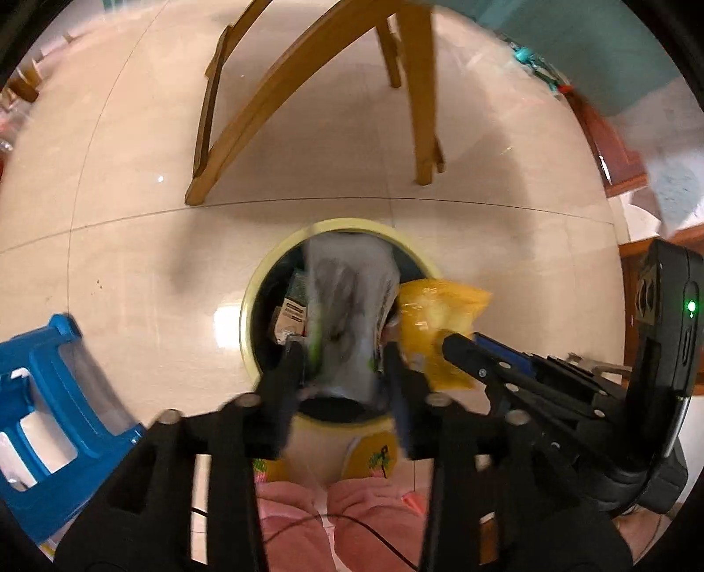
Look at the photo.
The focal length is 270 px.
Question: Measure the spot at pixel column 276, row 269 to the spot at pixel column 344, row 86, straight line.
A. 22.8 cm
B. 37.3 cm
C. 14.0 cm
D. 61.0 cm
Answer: D.

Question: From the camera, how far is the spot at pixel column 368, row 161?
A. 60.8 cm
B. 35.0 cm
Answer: A.

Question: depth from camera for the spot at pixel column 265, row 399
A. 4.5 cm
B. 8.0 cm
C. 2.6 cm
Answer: B.

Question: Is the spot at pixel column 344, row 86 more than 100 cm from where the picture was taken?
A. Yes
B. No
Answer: B.

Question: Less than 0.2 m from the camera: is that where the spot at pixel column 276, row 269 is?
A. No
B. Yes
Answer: A.

